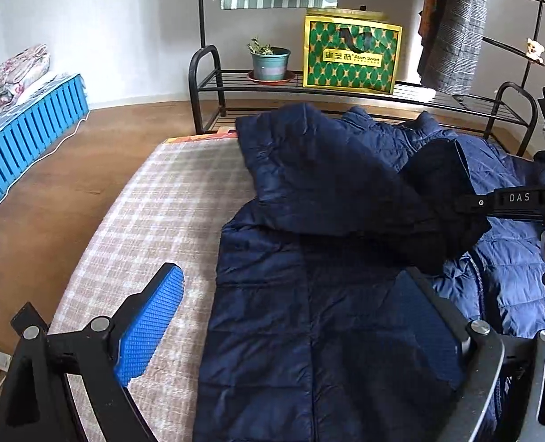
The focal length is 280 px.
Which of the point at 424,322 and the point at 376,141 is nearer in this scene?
the point at 424,322

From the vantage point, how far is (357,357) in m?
0.213

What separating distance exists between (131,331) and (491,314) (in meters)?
0.314

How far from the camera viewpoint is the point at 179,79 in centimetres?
125.3

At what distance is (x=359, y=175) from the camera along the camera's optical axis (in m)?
0.286

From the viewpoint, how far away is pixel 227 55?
44.94 inches

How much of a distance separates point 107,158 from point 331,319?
3.898 feet

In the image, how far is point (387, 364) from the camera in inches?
7.99

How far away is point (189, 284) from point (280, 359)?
0.453ft

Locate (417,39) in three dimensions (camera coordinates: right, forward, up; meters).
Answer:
(0.677, 0.954, 0.841)

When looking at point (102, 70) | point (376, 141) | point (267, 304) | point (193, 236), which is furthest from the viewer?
point (102, 70)

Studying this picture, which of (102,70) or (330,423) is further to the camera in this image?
(102,70)

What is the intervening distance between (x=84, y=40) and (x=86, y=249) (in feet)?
4.937

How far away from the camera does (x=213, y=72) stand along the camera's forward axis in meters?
1.005

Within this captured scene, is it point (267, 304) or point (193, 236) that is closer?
point (267, 304)

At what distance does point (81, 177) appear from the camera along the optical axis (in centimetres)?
97.4

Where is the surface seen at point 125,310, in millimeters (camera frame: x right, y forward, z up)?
(-50, 82, -32)

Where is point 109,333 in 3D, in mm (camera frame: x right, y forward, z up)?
(-51, 71, -37)

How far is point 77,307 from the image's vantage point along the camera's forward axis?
0.939ft

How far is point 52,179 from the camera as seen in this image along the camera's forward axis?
977mm

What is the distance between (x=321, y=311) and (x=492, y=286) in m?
0.196

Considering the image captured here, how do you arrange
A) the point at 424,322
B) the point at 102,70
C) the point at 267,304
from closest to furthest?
the point at 424,322 < the point at 267,304 < the point at 102,70

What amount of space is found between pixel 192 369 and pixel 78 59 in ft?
5.863
